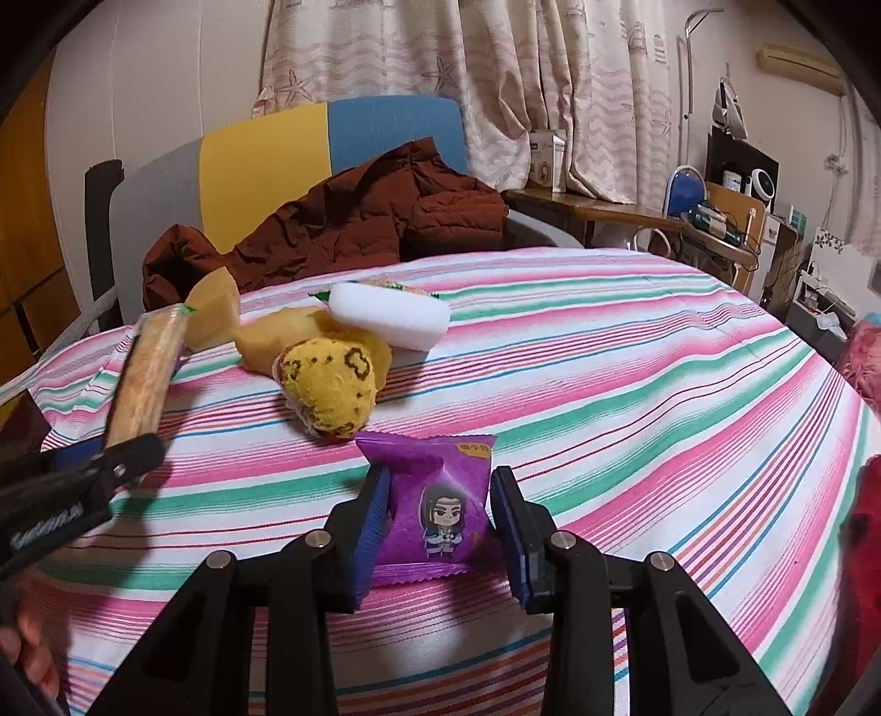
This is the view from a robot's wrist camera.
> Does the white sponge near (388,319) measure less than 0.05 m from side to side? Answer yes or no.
Yes.
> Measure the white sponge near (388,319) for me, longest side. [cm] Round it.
6 cm.
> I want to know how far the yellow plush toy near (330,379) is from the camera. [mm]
157 mm.
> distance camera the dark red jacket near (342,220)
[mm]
757 mm.
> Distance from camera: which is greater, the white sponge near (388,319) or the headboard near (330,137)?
The headboard.
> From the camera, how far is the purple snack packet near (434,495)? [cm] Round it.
10 cm.
